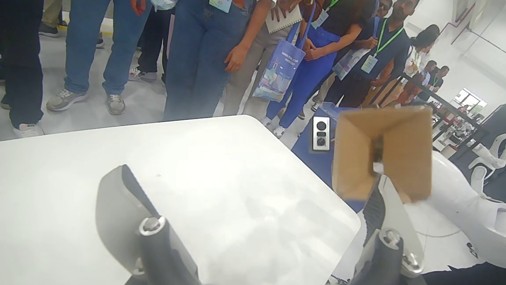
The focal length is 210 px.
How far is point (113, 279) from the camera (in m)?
0.30
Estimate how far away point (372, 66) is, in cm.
177.8
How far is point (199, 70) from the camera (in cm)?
116.9
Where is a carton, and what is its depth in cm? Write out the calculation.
Pixel: (396, 138)
Edges: (334, 153), (431, 155)
Span in the image = √((431 - 334)² + (155 - 153)²) = 97 px
True span ≈ 8.0 cm
Depth = focal length × true span / span in the image = 210 × 8.0 / 97 = 17.3 cm
